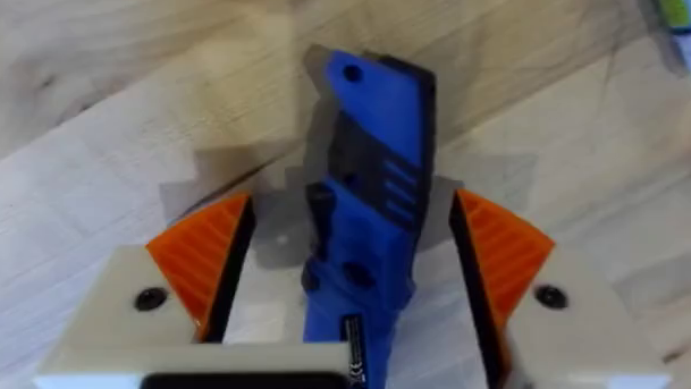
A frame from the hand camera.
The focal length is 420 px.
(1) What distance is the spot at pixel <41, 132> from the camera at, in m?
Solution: 0.173 m.
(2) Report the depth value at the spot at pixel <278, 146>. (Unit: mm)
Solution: 192 mm.
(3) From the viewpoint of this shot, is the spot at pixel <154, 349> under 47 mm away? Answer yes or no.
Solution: No.
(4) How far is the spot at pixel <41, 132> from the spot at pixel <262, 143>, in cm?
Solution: 9.1 cm.
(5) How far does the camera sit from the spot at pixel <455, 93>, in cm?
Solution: 19.4 cm.
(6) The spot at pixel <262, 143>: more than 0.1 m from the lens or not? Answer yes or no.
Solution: Yes.
